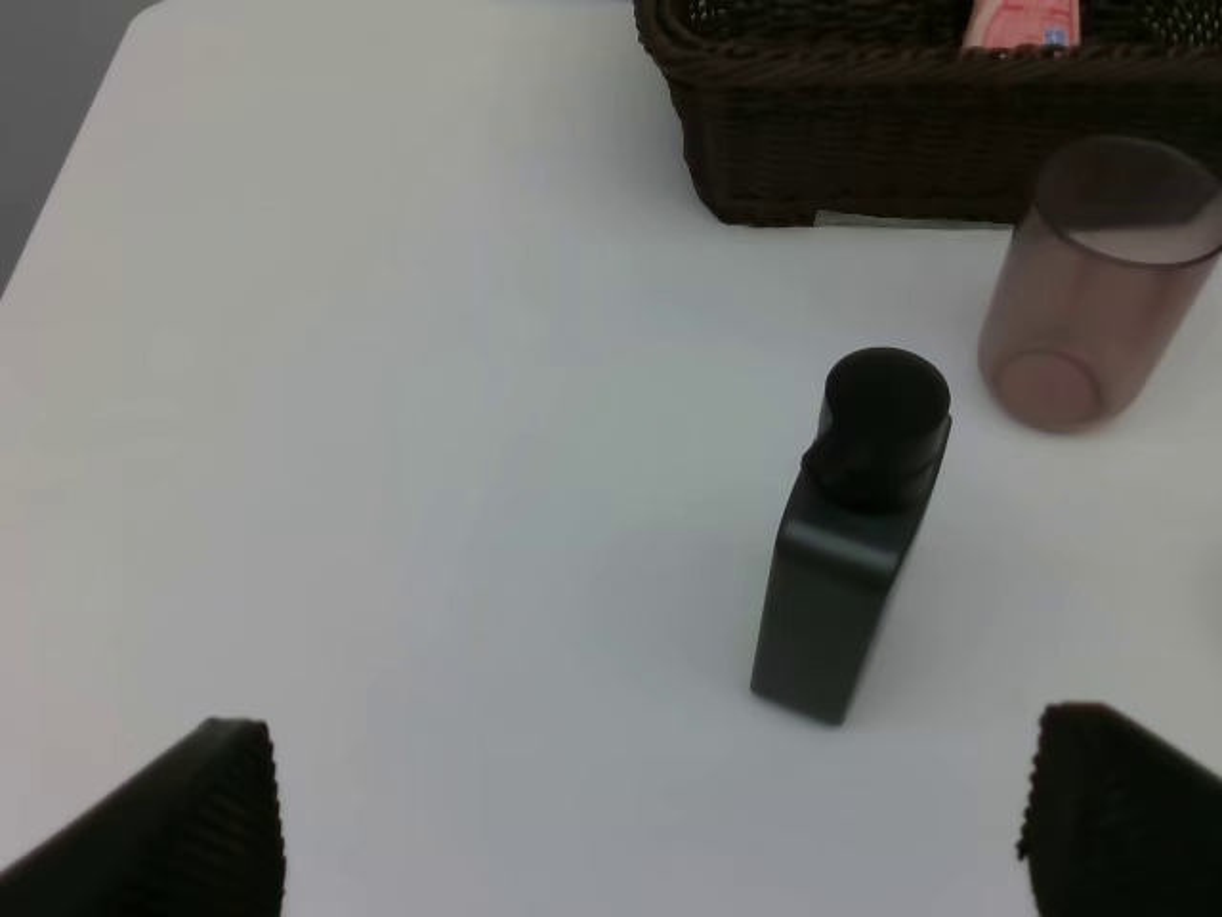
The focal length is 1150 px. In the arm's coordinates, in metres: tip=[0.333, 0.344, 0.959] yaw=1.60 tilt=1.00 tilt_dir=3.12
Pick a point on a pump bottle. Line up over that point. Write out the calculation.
Pump bottle: at (850, 554)
Spot straight below the gripper: below the image
Error right in the image ≈ 0.070 m
Error up in the image ≈ 0.111 m
Image right, in the arm's axes = (cos(yaw), sin(yaw)) = (cos(1.60), sin(1.60)) = (-0.029, 1.000)
Image up, in the arm's axes = (-sin(yaw), cos(yaw)) = (-1.000, -0.029)
Move = error right × image right + error up × image up = 0.070 × (-0.029, 1.000) + 0.111 × (-1.000, -0.029) = (-0.113, 0.067) m
New position = tip + move = (0.333, 0.344) + (-0.113, 0.067) = (0.220, 0.411) m
Distance to move = √((-0.113)² + 0.067²) = 0.131 m
Lined up to begin with (within 0.02 m)? 0.131 ≥ 0.02, so no
